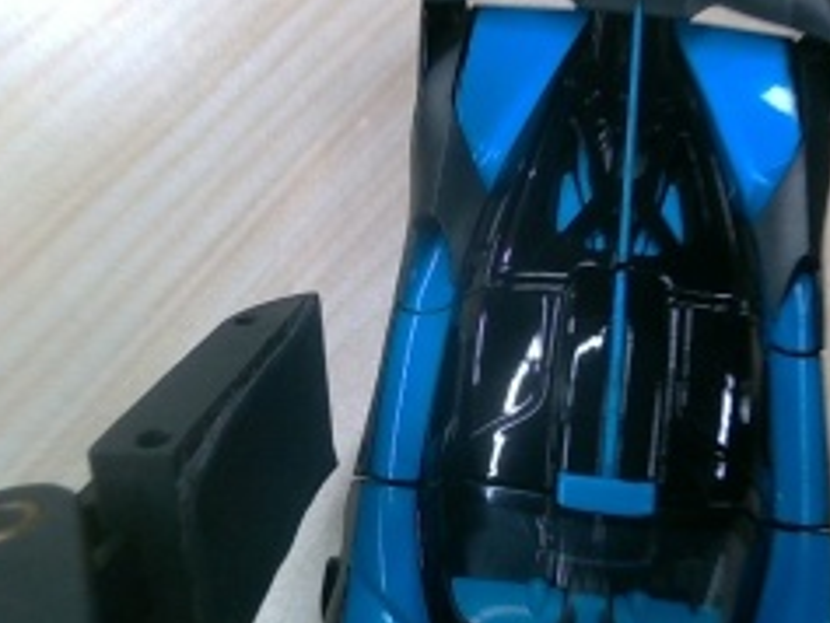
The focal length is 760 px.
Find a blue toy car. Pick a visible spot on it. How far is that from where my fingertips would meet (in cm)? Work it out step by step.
Where the fingertips would meet: at (590, 341), depth: about 11.4 cm
Blue toy car: at (583, 565), depth: about 9.5 cm
Forward = object depth - fingertip depth = 9.5 - 11.4 = -1.9 cm
Right of the fingertips: about -0.2 cm
Down from the fingertips: about 2.7 cm
Total distance = sqrt(forward^2 + right^2 + down^2) = sqrt((-1.9)^2 + (-0.2)^2 + 2.7^2) = 3.3 cm
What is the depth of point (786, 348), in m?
0.107
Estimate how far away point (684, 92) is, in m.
0.116
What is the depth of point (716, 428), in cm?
10.1
